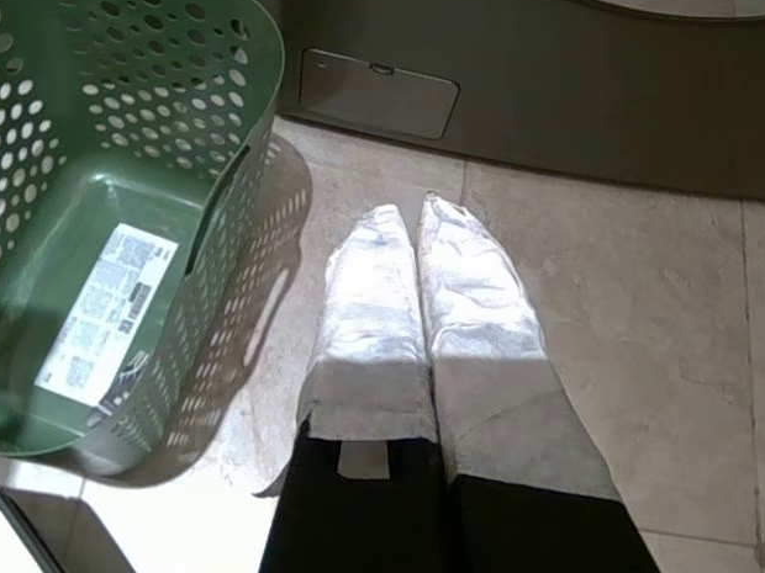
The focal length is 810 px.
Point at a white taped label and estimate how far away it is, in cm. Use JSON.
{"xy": [93, 341], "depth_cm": 82.5}
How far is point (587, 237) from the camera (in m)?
0.923
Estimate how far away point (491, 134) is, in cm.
89.0
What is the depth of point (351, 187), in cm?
92.2
